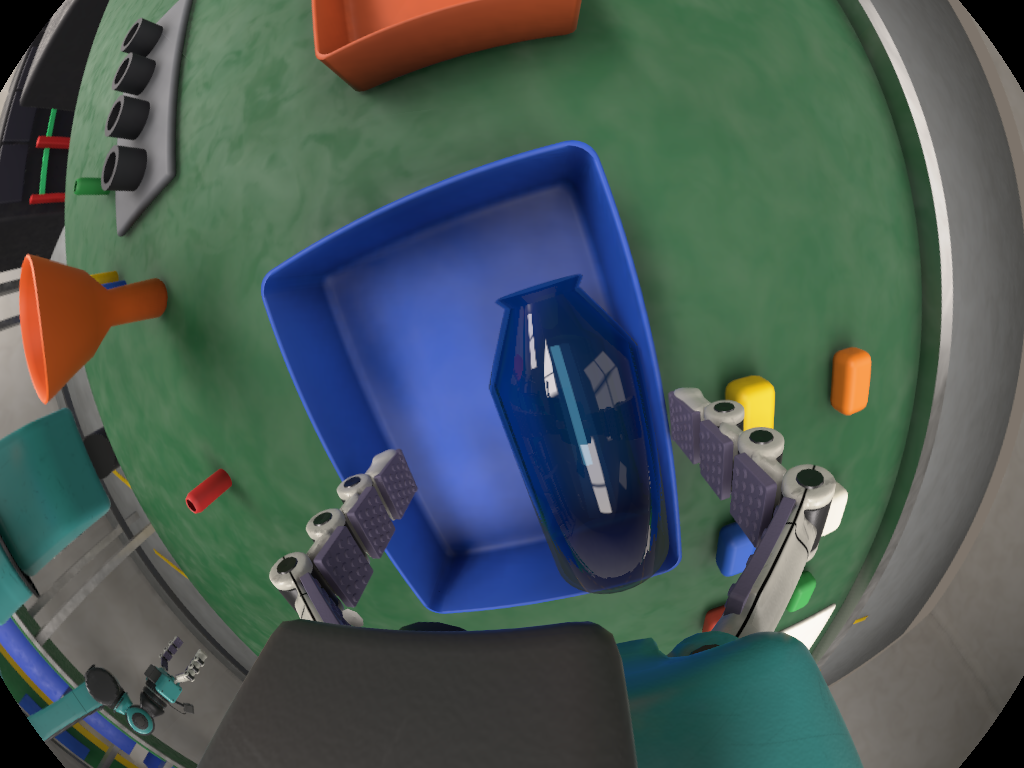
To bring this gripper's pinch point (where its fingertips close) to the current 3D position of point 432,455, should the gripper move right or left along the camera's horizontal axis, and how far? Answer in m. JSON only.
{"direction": "left", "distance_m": 0.060}

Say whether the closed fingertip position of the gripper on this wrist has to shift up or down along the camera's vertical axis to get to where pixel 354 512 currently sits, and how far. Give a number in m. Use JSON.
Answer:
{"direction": "down", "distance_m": 0.018}

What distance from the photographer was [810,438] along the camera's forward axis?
0.203 m

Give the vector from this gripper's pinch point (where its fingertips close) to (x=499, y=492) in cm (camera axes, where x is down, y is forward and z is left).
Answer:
(4.5, 7.7, 1.8)

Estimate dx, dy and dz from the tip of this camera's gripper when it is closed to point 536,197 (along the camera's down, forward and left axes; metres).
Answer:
(-0.123, 0.021, -0.003)

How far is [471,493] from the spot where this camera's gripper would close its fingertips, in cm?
9.8

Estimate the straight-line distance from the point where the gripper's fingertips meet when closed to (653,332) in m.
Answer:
0.099

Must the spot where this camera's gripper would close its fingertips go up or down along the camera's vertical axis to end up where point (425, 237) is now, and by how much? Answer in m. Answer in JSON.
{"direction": "up", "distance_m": 0.105}

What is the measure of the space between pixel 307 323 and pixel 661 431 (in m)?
0.184

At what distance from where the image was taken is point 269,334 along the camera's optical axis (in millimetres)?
204

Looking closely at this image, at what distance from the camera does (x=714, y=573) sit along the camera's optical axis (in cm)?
24.7

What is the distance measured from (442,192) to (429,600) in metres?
0.228

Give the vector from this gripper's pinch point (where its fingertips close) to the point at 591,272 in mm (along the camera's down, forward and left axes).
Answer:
(-85, 31, -32)

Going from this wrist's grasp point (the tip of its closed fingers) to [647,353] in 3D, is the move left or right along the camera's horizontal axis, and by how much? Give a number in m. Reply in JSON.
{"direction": "right", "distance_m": 0.045}

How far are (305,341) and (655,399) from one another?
0.171m

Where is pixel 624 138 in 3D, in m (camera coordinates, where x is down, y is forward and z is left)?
(-0.135, 0.157, -0.062)

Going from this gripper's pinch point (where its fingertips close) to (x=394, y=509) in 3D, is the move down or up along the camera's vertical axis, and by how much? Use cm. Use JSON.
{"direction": "down", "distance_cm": 2.5}

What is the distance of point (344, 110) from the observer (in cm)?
15.6

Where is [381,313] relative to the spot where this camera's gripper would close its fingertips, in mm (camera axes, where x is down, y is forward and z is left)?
(-66, 45, 85)

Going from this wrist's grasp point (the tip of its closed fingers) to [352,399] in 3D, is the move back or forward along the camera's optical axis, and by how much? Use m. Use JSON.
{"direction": "forward", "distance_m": 0.044}
